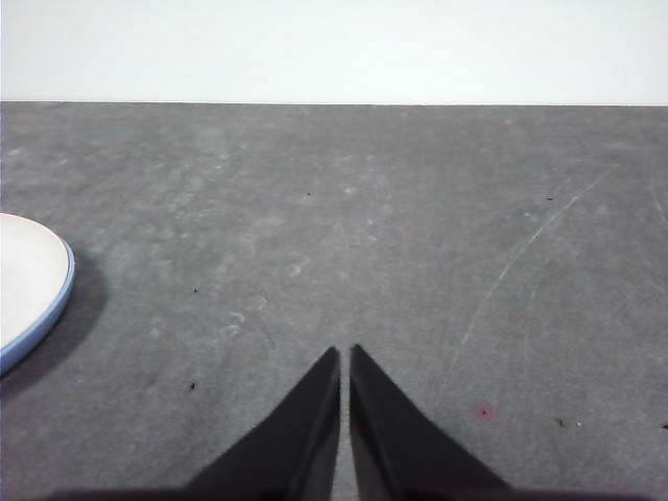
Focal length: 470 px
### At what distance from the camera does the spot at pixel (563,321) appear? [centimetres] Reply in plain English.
It's about 30.2cm away.

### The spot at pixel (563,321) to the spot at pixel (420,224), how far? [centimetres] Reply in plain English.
Approximately 14.4cm.

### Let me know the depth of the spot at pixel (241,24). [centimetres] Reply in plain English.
The depth is 64.6cm.

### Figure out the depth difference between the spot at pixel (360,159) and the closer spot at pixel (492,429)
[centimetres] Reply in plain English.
by 29.3cm

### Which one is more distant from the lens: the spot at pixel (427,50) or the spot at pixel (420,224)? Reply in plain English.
The spot at pixel (427,50) lies farther out.

